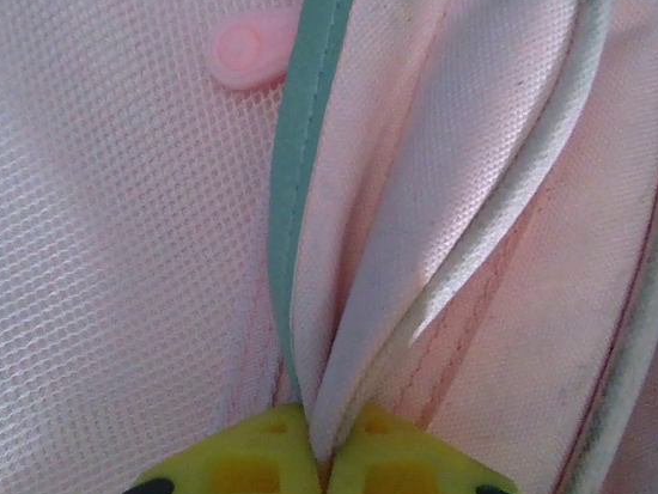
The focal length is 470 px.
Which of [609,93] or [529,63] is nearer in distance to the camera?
[529,63]

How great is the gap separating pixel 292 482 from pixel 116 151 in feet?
0.23

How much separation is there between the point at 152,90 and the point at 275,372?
0.201 feet

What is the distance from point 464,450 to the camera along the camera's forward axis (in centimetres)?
9.3

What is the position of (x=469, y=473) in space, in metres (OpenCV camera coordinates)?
(0.020, 0.032, 0.065)

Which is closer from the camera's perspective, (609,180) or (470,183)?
(470,183)

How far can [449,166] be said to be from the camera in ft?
0.27

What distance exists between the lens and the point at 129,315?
0.09 m

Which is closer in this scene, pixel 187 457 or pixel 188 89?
pixel 187 457

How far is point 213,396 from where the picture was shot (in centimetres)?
9.1

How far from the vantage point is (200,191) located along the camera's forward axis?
9.4 cm

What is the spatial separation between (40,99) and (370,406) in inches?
3.46

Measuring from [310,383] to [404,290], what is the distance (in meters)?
0.02

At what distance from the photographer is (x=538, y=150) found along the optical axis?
0.08 metres

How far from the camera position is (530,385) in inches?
3.82

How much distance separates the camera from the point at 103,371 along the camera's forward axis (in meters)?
0.09

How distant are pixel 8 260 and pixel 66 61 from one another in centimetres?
4.1

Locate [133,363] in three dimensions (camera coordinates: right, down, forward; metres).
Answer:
(-0.039, 0.023, 0.090)

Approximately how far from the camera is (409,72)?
89mm

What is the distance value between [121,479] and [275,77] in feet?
0.28

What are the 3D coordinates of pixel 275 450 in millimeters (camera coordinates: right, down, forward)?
(-8, 31, 71)
